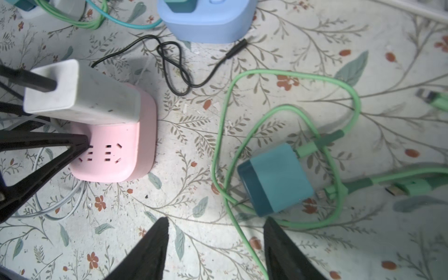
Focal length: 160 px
If you faced the camera, which of your ears, right or left, would be nearer to the pink power strip?
Options: right | left
right

Drawing a vertical line through the pink power strip, how many of the teal plug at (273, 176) and the pink power strip lie strictly to its left in the picture: none or one?
Options: one | none
none

